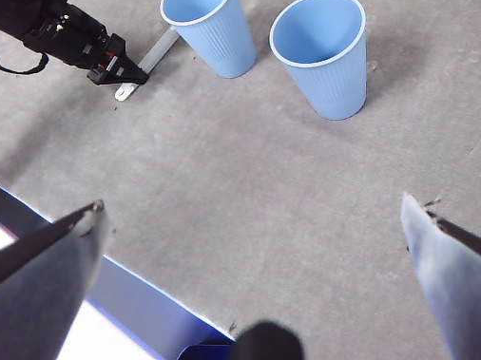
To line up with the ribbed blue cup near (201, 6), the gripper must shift left.
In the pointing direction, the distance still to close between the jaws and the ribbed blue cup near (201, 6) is 38 cm.
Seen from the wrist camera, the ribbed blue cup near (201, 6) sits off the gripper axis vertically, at 3 cm up.
